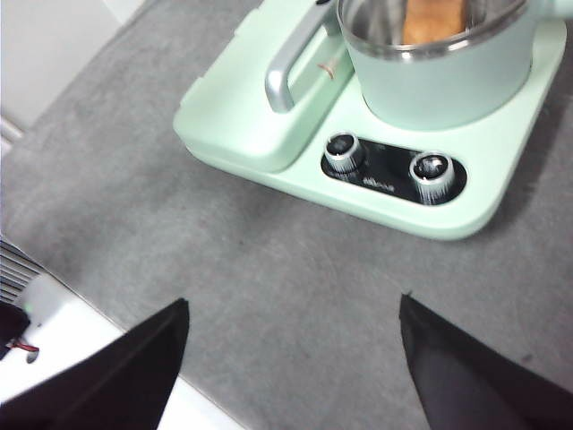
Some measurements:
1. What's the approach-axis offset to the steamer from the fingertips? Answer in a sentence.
The axial distance from the jaws to the steamer is 22.5 cm.
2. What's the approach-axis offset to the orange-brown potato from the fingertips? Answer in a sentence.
The axial distance from the jaws to the orange-brown potato is 25.1 cm.
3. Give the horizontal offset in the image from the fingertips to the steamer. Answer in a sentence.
I need to move sideways to line up with the steamer, and the move is 11.2 cm to the right.
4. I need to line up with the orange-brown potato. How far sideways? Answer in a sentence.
The side offset from the fingertips to the orange-brown potato works out to 11.1 cm to the right.
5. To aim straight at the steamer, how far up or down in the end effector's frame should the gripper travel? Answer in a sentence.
In the tool frame, the up-or-down offset from the tool line to the steamer is 5.7 cm up.
